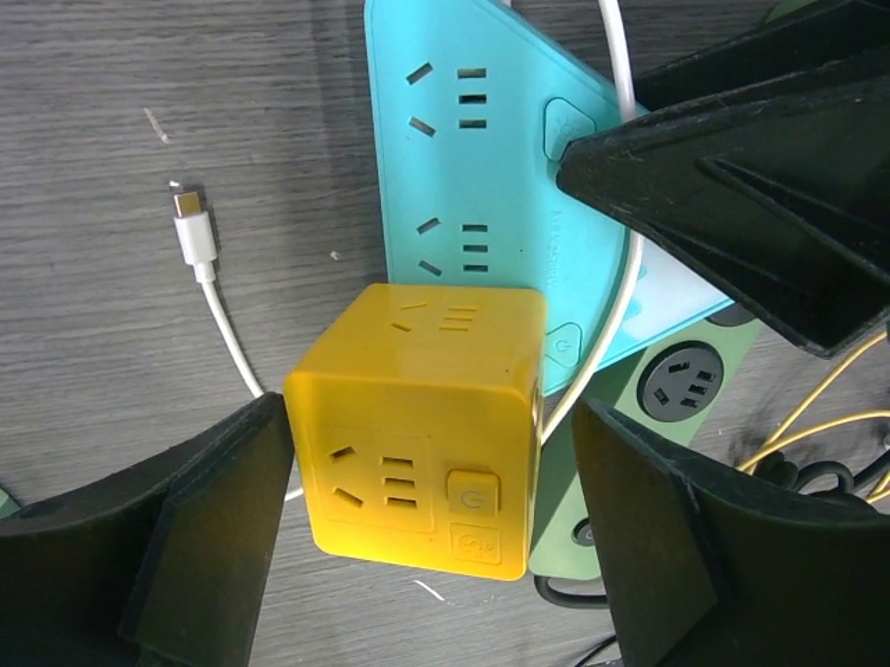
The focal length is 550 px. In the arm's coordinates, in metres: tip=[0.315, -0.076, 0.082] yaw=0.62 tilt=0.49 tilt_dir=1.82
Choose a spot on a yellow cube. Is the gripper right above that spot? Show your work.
Yellow cube: at (412, 399)
Going straight down, the gripper lands at: (434, 403)
Error right in the image ≈ -0.009 m
Error up in the image ≈ 0.016 m
Image right, in the arm's axes = (cos(yaw), sin(yaw)) = (cos(0.62), sin(0.62)) = (0.814, 0.581)
Image up, in the arm's axes = (-sin(yaw), cos(yaw)) = (-0.581, 0.814)
Move = error right * image right + error up * image up = -0.009 * (0.814, 0.581) + 0.016 * (-0.581, 0.814) = (-0.017, 0.008) m
New position = tip + move = (0.315, -0.076) + (-0.017, 0.008) = (0.298, -0.068) m
Distance to move = sqrt((-0.017)^2 + 0.008^2) = 0.019 m
Lined up (within 0.02 m)? 0.019 < 0.02, so yes
